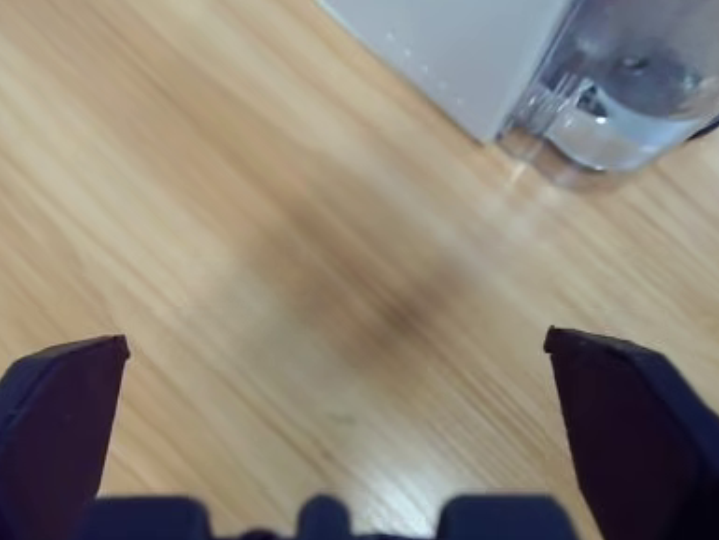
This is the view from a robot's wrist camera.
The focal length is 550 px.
Input: Distance of pixel [301, 251] from the lens? Tell me briefly.
Output: Roughly 0.289 m.
Input: Distance of pixel [348, 81] from the lens? Tell me briefly.
Output: Roughly 0.314 m.
Input: Distance of pixel [376, 383] from the lens? Tell me briefly.
Output: Roughly 0.274 m.
Input: Distance of pixel [706, 299] from the lens? Tell me briefly.
Output: Roughly 0.291 m.
Input: Distance of pixel [137, 279] from the lens? Tell me briefly.
Output: Roughly 0.282 m.
Input: Distance of pixel [658, 232] from the lens? Tell me briefly.
Output: Roughly 0.299 m.
Input: What's the range from the camera to pixel [148, 279]? Tell me briefly.
Output: Close to 0.282 m.
